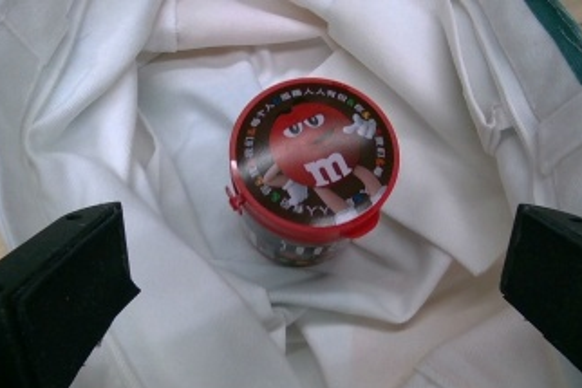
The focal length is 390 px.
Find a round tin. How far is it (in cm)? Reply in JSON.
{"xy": [311, 147], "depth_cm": 14.3}
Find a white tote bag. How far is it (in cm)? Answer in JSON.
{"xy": [376, 341], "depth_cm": 17.6}
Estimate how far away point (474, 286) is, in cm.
19.7
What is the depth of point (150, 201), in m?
0.179
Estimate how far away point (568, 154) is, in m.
0.134
